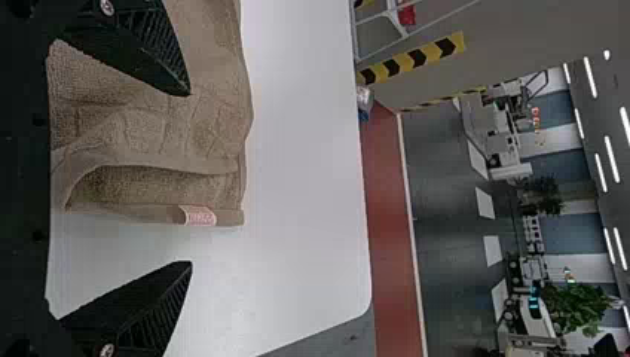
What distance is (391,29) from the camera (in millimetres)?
2266

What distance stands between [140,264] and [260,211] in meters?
0.13

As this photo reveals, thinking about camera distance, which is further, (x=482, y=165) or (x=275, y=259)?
(x=482, y=165)

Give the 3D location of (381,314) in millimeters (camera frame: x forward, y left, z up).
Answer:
(2276, -433, -973)

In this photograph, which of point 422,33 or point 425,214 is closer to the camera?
point 422,33

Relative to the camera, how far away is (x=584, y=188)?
39.998ft

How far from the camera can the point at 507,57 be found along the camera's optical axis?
218.9cm

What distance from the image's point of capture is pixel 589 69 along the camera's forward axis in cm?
869.4

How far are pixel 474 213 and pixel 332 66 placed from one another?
584.2cm

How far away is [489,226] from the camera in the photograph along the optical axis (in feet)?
21.73

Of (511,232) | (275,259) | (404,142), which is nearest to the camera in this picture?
(275,259)

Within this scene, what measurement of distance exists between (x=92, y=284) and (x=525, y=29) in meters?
2.39

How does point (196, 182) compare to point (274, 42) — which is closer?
point (196, 182)

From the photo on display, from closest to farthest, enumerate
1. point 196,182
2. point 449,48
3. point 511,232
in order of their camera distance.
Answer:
point 196,182, point 449,48, point 511,232

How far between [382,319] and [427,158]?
7.104ft

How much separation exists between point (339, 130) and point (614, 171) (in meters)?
11.10

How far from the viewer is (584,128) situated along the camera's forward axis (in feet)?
36.56

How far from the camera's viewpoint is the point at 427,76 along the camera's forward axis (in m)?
2.40

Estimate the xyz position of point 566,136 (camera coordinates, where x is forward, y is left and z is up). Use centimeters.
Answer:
(1249.0, -965.4, 160.3)

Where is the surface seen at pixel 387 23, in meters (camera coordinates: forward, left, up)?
(2.313, -0.484, 1.109)

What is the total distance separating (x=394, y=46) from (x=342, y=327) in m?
1.85

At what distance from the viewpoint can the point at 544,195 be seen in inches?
506.31

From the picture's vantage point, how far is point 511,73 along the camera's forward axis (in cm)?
241.1
